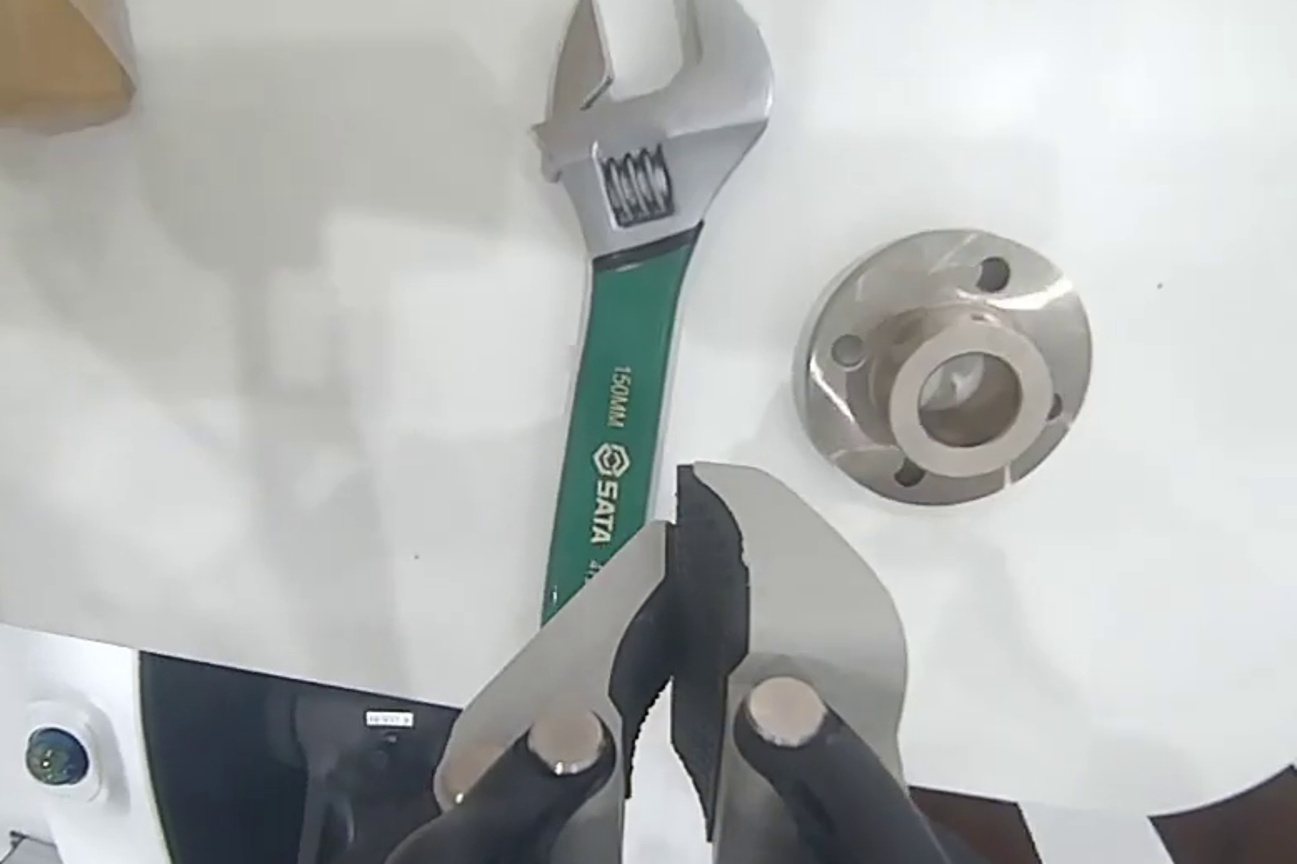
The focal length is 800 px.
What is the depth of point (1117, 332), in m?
0.16
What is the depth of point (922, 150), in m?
0.15
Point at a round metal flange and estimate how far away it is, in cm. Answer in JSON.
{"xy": [951, 354], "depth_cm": 14.0}
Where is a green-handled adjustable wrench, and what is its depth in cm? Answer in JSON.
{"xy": [645, 164], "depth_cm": 14.9}
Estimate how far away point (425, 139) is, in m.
0.15
